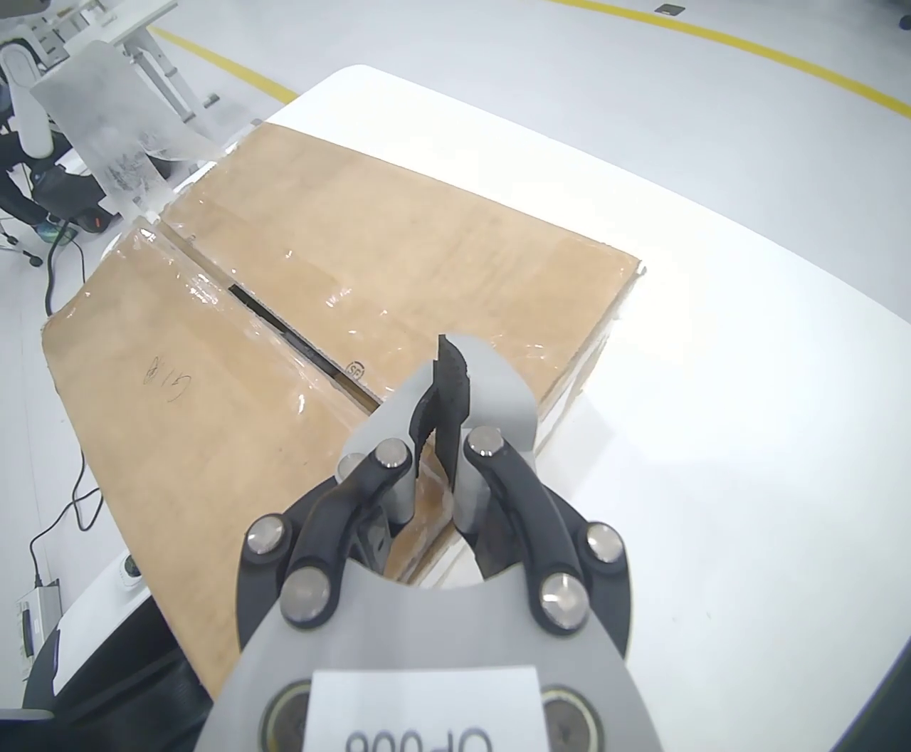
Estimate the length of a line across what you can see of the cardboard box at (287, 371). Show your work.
Actual size ~ 24.4 cm
Edges: (111, 508), (501, 206)
Size in pixels = sqrt((501 - 111)**2 + (508 - 206)**2) = 493 px
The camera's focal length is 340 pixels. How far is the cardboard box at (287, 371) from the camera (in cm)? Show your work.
Depth = focal length * actual size / size in pixels = 340 * 24.4 / 493 = 16.8 cm
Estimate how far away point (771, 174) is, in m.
1.02
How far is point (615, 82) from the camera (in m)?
1.34
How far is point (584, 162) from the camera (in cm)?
39.0
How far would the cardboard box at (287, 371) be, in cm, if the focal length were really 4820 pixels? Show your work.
Depth = focal length * actual size / size in pixels = 4820 * 24.4 / 493 = 238.6 cm
